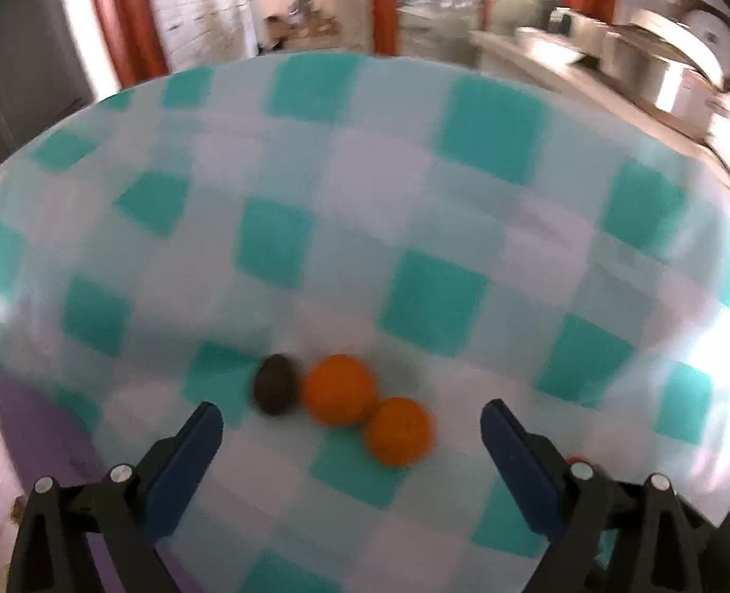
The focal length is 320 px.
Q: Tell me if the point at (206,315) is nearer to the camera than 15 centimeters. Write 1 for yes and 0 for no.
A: 0
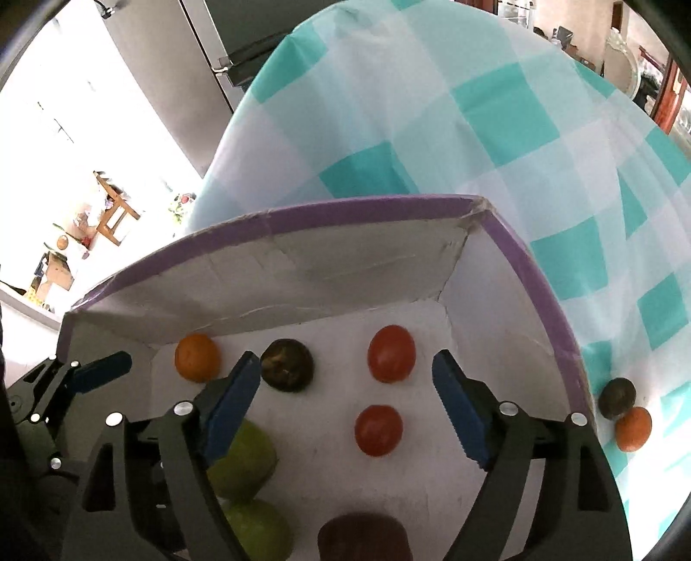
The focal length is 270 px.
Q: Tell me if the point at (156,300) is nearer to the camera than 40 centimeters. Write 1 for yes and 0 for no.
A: 1
